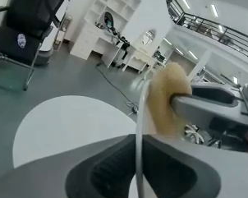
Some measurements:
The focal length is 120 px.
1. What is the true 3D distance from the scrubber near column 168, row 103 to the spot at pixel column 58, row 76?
1.81 meters
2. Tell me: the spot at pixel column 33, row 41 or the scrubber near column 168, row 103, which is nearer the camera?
The scrubber near column 168, row 103
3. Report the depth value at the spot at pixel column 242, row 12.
3.57 meters
